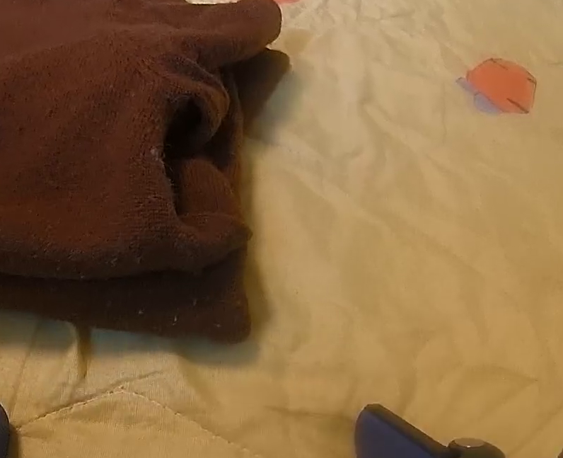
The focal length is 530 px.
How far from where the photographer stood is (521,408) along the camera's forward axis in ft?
0.52

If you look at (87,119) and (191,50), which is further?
(191,50)

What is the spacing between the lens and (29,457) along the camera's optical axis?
12.3 cm

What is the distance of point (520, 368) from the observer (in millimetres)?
169

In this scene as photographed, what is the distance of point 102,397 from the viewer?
141 millimetres

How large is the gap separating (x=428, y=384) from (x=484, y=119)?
17.9 centimetres

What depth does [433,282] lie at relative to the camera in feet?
0.63

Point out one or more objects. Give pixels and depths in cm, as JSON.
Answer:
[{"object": "quilt", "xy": [438, 207], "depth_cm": 22.2}]

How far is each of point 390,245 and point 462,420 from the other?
0.242ft

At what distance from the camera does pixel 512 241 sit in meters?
0.21

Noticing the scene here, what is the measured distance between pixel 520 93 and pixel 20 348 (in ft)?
1.06

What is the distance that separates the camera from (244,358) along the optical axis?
0.16m

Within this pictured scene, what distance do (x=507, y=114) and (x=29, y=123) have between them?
0.26 metres

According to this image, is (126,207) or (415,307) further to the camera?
(415,307)

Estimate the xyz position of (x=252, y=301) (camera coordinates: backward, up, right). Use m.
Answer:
(-0.174, -0.024, -0.009)

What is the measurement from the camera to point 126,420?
0.449 feet

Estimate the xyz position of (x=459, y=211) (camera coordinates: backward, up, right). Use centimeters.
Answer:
(-22.2, 0.9, 7.8)

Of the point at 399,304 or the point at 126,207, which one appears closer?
the point at 126,207
